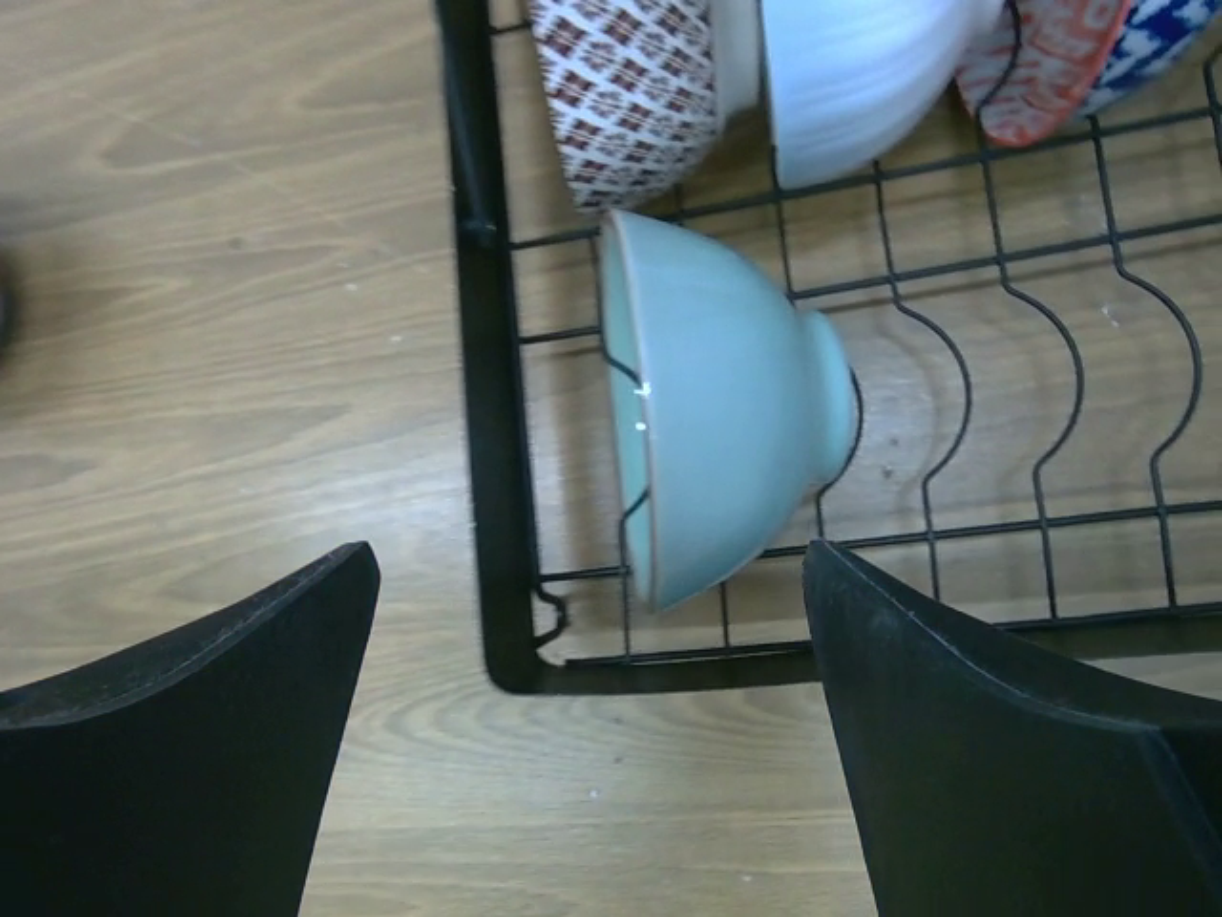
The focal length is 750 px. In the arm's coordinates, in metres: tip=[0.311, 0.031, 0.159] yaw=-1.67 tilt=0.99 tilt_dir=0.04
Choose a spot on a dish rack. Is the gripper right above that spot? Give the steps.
Dish rack: at (1033, 476)
Going straight down, the gripper lands at: (679, 551)
Error right in the picture ≈ 0.128 m
Error up in the picture ≈ 0.025 m
Picture right, in the arm's axes = (cos(yaw), sin(yaw)) = (cos(-1.67), sin(-1.67)) = (-0.099, -0.995)
Picture up, in the arm's axes = (-sin(yaw), cos(yaw)) = (0.995, -0.099)
Move = error right * picture right + error up * picture up = 0.128 * (-0.099, -0.995) + 0.025 * (0.995, -0.099) = (0.012, -0.130) m
Target = tip + move = (0.311, 0.031) + (0.012, -0.130) = (0.323, -0.099) m
Distance to move = sqrt(0.012^2 + (-0.130)^2) = 0.131 m
Lined up (within 0.02 m)? 0.131 >= 0.02, so no
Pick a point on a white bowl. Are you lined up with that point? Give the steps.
White bowl: at (736, 415)
Going straight down, the gripper lands at: (679, 551)
Error right in the picture ≈ 0.029 m
Error up in the picture ≈ 0.033 m
Picture right, in the arm's axes = (cos(yaw), sin(yaw)) = (cos(-1.67), sin(-1.67)) = (-0.099, -0.995)
Picture up, in the arm's axes = (-sin(yaw), cos(yaw)) = (0.995, -0.099)
Move = error right * picture right + error up * picture up = 0.029 * (-0.099, -0.995) + 0.033 * (0.995, -0.099) = (0.030, -0.032) m
Target = tip + move = (0.311, 0.031) + (0.030, -0.032) = (0.341, -0.001) m
Distance to move = sqrt(0.030^2 + (-0.032)^2) = 0.044 m
Lined up (within 0.02 m)? 0.044 >= 0.02, so no
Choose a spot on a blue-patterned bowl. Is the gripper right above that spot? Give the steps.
Blue-patterned bowl: at (1156, 48)
Going straight down, the gripper lands at: (679, 551)
Error right in the picture ≈ 0.140 m
Error up in the picture ≈ 0.130 m
Picture right, in the arm's axes = (cos(yaw), sin(yaw)) = (cos(-1.67), sin(-1.67)) = (-0.099, -0.995)
Picture up, in the arm's axes = (-sin(yaw), cos(yaw)) = (0.995, -0.099)
Move = error right * picture right + error up * picture up = 0.140 * (-0.099, -0.995) + 0.130 * (0.995, -0.099) = (0.115, -0.152) m
Target = tip + move = (0.311, 0.031) + (0.115, -0.152) = (0.426, -0.121) m
Distance to move = sqrt(0.115^2 + (-0.152)^2) = 0.191 m
Lined up (within 0.02 m)? 0.191 >= 0.02, so no
